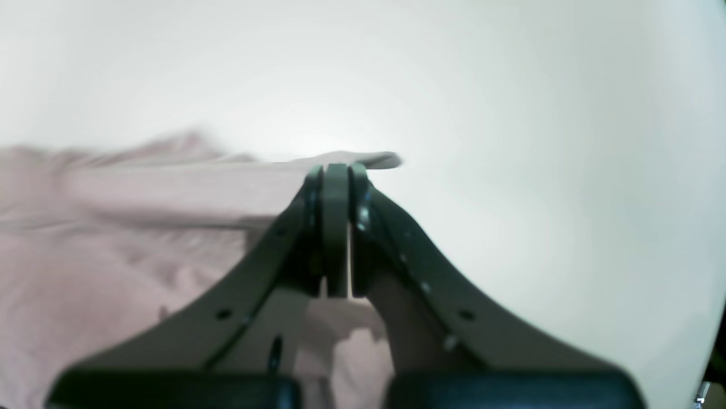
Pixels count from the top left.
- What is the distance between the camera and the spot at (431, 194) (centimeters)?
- 25.2 cm
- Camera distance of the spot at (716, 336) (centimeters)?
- 30.4 cm
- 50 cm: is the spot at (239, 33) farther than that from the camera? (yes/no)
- No
